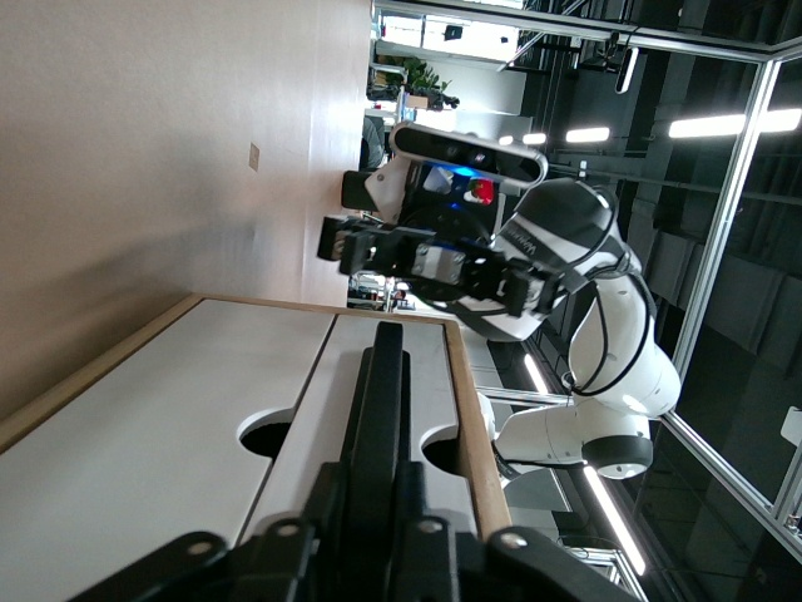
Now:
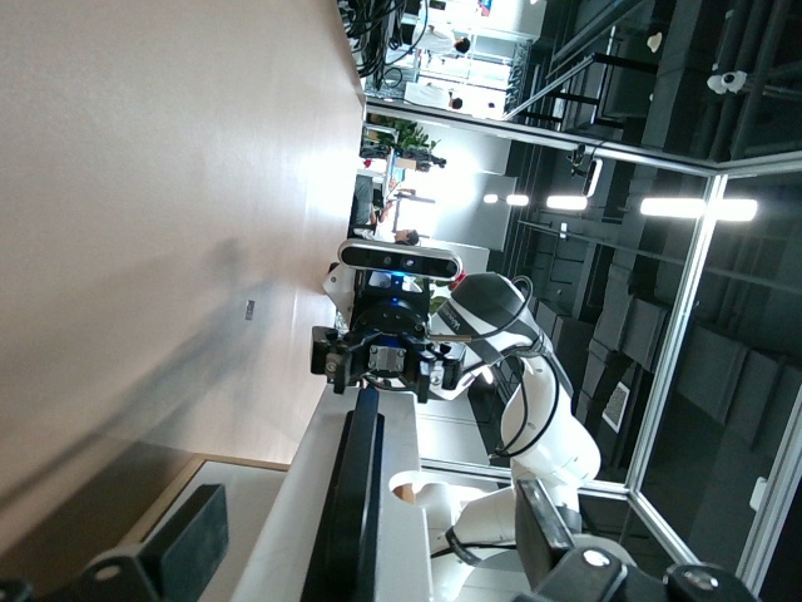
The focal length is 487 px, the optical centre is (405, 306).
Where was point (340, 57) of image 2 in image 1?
out of view
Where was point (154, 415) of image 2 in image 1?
[128, 210]
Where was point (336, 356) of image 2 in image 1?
moved
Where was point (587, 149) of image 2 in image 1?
[620, 38]
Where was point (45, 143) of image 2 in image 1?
out of view
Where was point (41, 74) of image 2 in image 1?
out of view
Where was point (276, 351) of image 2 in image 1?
[286, 235]
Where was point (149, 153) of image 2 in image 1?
out of view
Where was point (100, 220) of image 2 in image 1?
out of view
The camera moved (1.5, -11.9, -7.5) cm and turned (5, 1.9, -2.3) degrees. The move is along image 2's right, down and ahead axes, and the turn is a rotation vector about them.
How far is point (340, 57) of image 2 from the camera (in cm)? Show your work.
In image 1: out of view, so can't triangulate
Depth ≈ 96.0 cm
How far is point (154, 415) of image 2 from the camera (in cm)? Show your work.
In image 1: (128, 210)
Lens distortion: small
With the camera's turn undone = (128, 210) rotated by (-5, -1.9, 2.3) degrees = (114, 241)
Parallax in y = 241 - 415 = -174 px
Pixels from centre = 241 - 306 = -65 px
Depth = (focal length · move down - pixels from centre · move ahead) / parallax = (487 · (-11.9) - (-65) · (-7.5)) / (-174) = (-5795.3 - 487.5) / (-174) = -6282.8 / (-174) = 36.1 cm
